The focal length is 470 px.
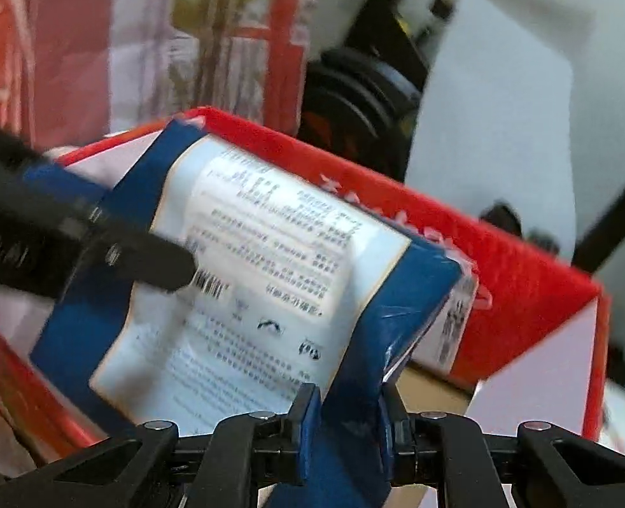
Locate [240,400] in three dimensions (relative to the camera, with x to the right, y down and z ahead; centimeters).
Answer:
(-2.4, 4.7, 14.7)

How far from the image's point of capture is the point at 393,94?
0.85 metres

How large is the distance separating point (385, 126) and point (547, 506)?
0.87 m

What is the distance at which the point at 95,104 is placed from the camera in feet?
1.79

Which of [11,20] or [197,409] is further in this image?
[11,20]

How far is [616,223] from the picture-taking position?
71.0 centimetres

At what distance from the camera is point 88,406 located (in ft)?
0.51

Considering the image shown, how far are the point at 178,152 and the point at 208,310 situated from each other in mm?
61

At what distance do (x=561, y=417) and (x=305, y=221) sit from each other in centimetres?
15.8

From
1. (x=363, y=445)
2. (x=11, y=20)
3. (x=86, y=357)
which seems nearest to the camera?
(x=363, y=445)

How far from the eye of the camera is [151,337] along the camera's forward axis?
0.16 m

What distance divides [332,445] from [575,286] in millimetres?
192

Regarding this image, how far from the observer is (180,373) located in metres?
0.15

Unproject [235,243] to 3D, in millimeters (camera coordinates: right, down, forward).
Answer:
(-26, -4, 159)

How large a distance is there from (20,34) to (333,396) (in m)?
0.51

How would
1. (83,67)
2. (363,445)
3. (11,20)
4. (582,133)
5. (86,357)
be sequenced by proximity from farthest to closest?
1. (582,133)
2. (83,67)
3. (11,20)
4. (86,357)
5. (363,445)

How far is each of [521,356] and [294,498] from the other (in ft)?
0.68

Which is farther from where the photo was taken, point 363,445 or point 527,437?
point 363,445

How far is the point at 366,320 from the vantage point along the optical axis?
0.14 metres

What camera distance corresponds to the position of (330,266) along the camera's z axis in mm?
150

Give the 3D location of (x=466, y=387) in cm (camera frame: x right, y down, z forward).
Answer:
(10.9, 9.5, 31.5)

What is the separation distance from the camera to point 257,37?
711 mm

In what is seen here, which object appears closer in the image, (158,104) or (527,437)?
(527,437)
